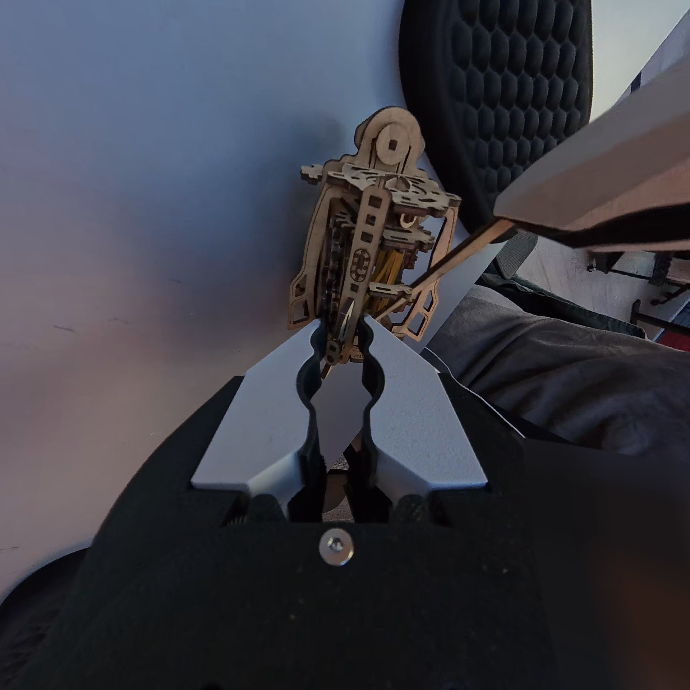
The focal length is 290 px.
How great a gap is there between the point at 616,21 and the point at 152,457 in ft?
1.271

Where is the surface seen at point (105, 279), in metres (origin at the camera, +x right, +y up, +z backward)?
(-0.109, 0.030, -0.132)

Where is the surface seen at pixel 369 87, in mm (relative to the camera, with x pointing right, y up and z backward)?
(13, 134, -150)

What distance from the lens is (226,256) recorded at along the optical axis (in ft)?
0.503

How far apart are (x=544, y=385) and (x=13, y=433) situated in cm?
39.4

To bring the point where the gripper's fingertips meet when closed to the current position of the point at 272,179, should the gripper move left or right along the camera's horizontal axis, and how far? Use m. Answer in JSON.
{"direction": "left", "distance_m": 0.037}

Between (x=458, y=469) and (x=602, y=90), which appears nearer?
(x=458, y=469)

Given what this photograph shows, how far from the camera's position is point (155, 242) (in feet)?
0.444

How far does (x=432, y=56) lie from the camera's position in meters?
0.143

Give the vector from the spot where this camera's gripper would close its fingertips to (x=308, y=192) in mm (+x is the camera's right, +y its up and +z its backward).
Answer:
(-20, 70, -7)

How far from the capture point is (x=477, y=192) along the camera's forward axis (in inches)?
7.77

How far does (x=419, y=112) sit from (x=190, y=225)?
14.0 centimetres

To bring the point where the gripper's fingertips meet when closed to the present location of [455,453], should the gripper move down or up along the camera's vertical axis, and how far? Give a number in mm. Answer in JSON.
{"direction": "down", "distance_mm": 41}

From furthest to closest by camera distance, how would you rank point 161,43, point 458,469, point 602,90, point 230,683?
point 602,90 → point 161,43 → point 458,469 → point 230,683

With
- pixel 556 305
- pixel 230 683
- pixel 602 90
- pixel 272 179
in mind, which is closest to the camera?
pixel 230 683

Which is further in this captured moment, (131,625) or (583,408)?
(583,408)

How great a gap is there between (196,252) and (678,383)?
376 millimetres

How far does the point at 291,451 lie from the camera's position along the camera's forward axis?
0.230 feet

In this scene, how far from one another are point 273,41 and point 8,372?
0.610 ft

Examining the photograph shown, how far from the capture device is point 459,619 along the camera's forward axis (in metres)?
0.042

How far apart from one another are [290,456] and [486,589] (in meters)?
0.044

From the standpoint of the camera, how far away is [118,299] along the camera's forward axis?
13.8 cm

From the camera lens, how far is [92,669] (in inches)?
1.51

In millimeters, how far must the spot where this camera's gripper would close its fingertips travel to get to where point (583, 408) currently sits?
256

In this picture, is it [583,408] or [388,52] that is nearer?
[388,52]

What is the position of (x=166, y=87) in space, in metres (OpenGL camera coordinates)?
(-0.070, 0.101, -0.113)

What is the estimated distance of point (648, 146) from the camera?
1.93 inches
